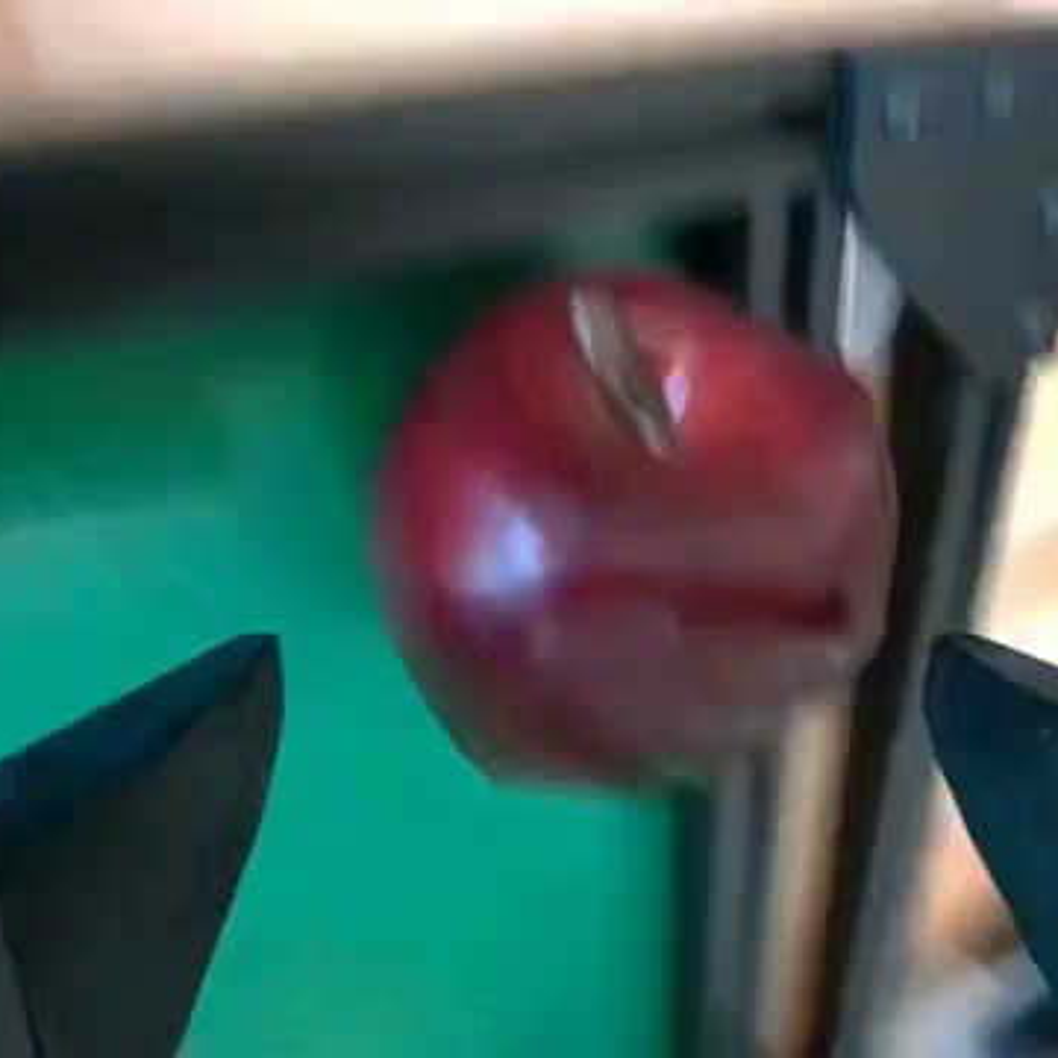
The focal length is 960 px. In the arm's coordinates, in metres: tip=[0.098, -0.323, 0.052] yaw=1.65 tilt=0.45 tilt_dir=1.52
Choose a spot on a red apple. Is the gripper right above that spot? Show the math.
Red apple: at (630, 530)
Spot straight below the gripper: (598, 655)
Error right in the image ≈ 0.005 m
Error up in the image ≈ 0.016 m
Image right, in the arm's axes = (cos(yaw), sin(yaw)) = (cos(1.65), sin(1.65)) = (-0.079, 0.997)
Image up, in the arm's axes = (-sin(yaw), cos(yaw)) = (-0.997, -0.079)
Move = error right · image right + error up · image up = 0.005 · (-0.079, 0.997) + 0.016 · (-0.997, -0.079) = (-0.016, 0.004) m
Goal = tip + move = (0.098, -0.323) + (-0.016, 0.004) = (0.082, -0.319) m
Length of the move = √((-0.016)² + 0.004²) = 0.016 m
Lined up (within 0.02 m)? 0.016 < 0.02, so yes
